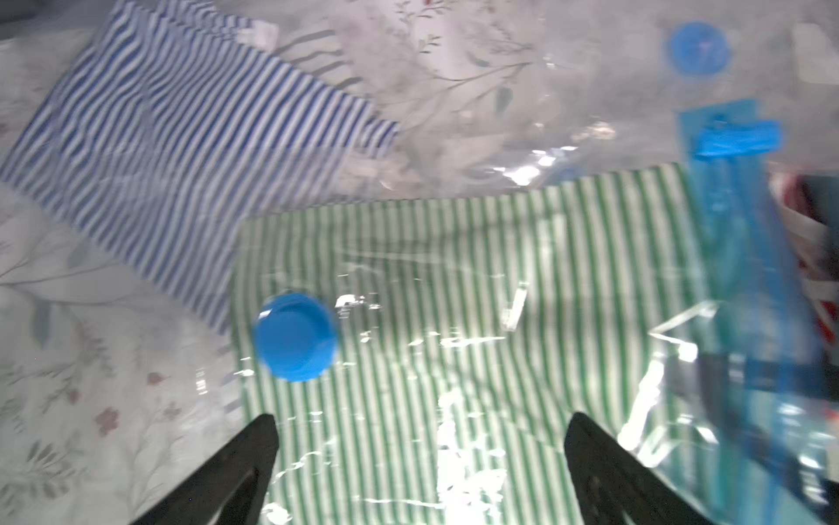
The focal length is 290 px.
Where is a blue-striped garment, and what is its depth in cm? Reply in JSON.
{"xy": [182, 135], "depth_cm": 24.9}
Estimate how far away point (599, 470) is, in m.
0.08
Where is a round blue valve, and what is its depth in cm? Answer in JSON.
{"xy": [700, 53], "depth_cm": 27.7}
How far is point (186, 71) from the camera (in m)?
0.26
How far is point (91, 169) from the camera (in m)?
0.24
